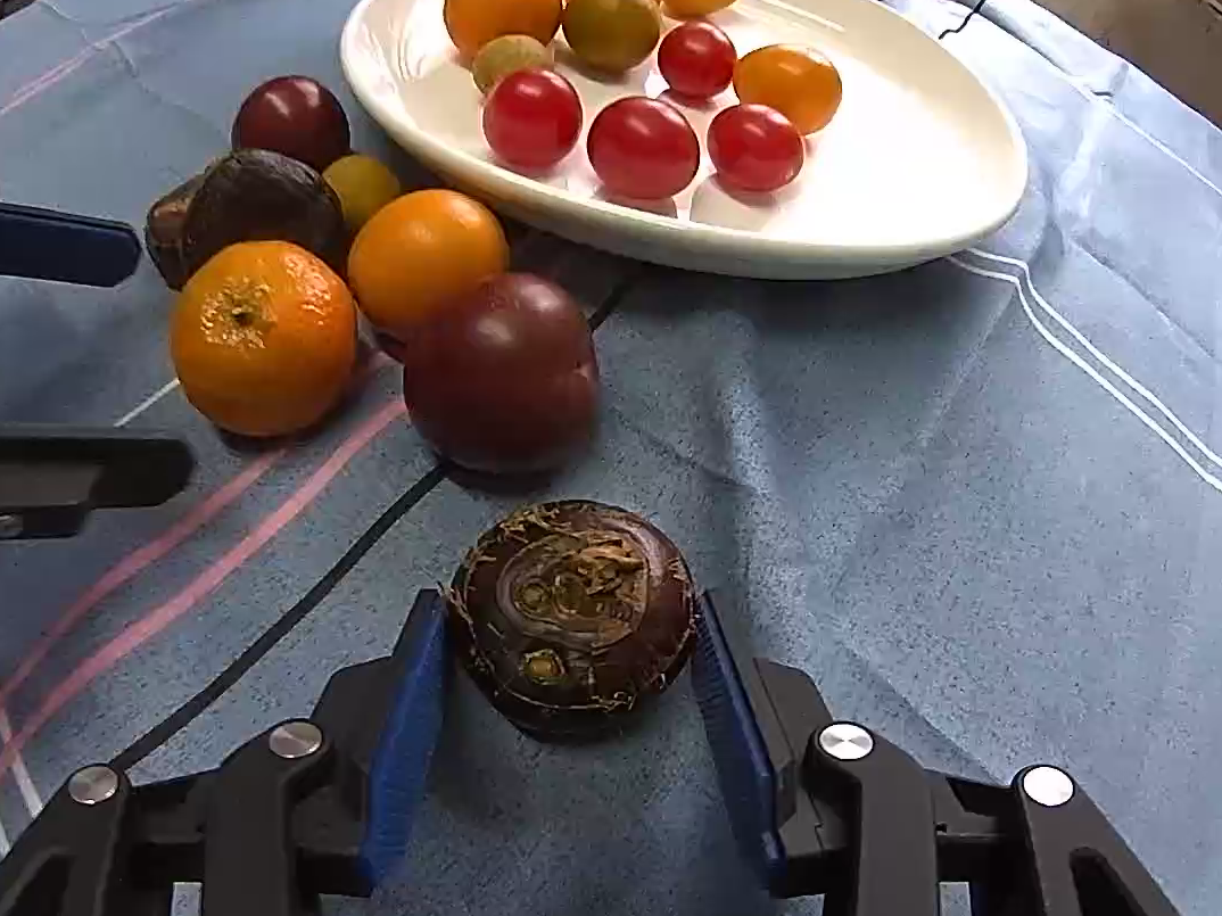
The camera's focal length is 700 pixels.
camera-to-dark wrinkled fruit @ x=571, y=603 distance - 11 cm
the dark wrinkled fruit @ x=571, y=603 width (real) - 4 cm
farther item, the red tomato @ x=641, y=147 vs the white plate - The white plate
